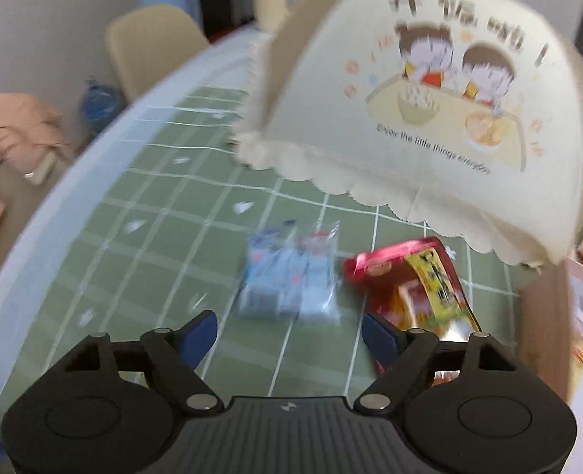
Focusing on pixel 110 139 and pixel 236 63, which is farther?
pixel 236 63

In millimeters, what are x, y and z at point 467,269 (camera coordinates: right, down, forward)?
(160, 28, 231)

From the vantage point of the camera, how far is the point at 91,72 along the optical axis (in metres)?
1.333

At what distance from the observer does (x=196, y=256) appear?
23.7cm

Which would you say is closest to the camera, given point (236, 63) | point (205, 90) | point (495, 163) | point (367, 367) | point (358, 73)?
point (367, 367)

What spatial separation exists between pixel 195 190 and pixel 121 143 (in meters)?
0.170

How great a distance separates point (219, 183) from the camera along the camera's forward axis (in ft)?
0.937

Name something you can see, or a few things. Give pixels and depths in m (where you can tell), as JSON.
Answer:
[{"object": "cream food cover", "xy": [423, 110], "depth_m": 0.235}, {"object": "red snack bag", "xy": [415, 283], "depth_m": 0.204}, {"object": "pale blue snack packet", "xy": [291, 273], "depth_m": 0.214}, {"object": "pink box", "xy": [578, 295]}, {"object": "worktop", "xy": [100, 232], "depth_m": 0.252}]

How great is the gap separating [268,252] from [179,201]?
113mm

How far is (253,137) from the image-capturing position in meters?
0.318

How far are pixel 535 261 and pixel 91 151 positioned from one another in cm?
56.9

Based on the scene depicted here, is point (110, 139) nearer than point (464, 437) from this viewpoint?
No

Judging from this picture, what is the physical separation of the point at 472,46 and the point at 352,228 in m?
0.220

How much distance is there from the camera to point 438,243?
0.233m

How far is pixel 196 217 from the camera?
0.261 meters

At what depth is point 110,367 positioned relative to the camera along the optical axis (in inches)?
2.35

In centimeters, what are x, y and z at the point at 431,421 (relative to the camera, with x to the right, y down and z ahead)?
(2.8, 3.7, 4.5)

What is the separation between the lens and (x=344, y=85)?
0.257 meters
